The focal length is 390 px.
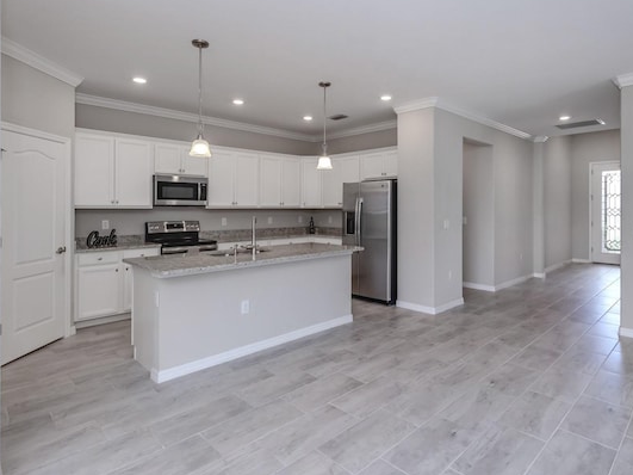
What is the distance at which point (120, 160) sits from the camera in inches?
193

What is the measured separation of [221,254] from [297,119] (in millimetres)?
3030

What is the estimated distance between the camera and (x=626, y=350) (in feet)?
12.1

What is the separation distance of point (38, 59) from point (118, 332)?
2826 millimetres

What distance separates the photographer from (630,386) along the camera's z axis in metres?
2.96

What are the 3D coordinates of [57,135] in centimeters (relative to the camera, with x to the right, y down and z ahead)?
(-264, -105, 411)

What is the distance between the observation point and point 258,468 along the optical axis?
211 centimetres

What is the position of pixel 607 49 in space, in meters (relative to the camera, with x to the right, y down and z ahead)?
(2.53, -1.63, 3.26)

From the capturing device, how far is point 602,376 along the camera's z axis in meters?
3.13

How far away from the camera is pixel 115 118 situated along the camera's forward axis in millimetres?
5199

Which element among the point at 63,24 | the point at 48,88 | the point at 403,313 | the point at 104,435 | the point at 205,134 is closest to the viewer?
the point at 104,435

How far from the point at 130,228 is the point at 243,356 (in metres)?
2.72

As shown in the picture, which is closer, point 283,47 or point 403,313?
point 283,47

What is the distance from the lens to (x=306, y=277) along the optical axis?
13.8ft

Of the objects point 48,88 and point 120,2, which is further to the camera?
point 48,88

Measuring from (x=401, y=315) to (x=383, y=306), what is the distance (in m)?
0.51

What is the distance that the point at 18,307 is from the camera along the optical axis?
371 centimetres

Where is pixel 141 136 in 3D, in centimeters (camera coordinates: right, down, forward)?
(-225, -130, 513)

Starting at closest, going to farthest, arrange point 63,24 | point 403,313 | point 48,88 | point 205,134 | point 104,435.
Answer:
point 104,435, point 63,24, point 48,88, point 403,313, point 205,134

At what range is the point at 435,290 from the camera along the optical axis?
16.5ft

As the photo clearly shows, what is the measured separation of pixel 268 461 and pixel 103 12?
3194mm

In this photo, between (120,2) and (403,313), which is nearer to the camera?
(120,2)

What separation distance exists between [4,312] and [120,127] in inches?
107
